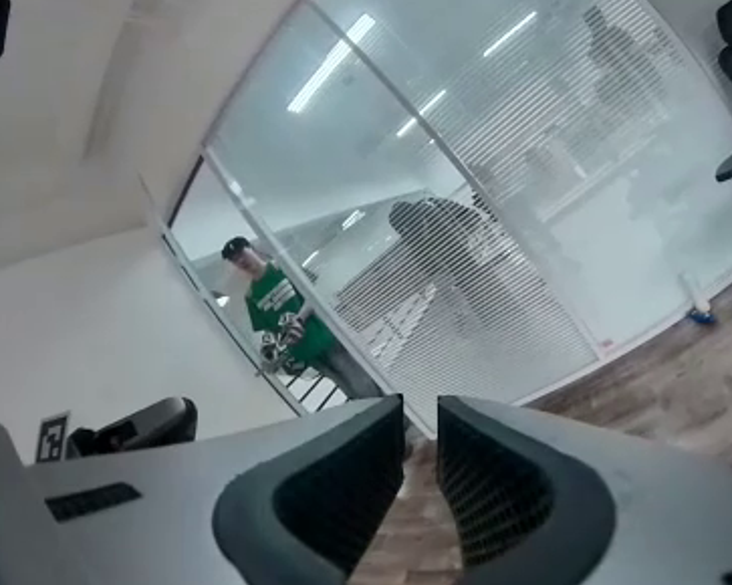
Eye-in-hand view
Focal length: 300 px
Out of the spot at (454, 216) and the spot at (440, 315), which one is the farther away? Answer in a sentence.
The spot at (440, 315) sits farther back.

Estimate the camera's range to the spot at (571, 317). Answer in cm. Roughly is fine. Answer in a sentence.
The spot at (571, 317) sits about 106 centimetres away.

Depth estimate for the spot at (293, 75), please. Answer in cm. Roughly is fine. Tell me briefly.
Looks like 116 centimetres.

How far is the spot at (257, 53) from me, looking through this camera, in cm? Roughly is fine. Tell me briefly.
118 centimetres, roughly.

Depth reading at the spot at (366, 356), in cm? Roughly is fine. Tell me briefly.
Maybe 161 centimetres.

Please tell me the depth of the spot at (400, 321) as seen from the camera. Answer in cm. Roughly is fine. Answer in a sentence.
I'd estimate 142 centimetres.

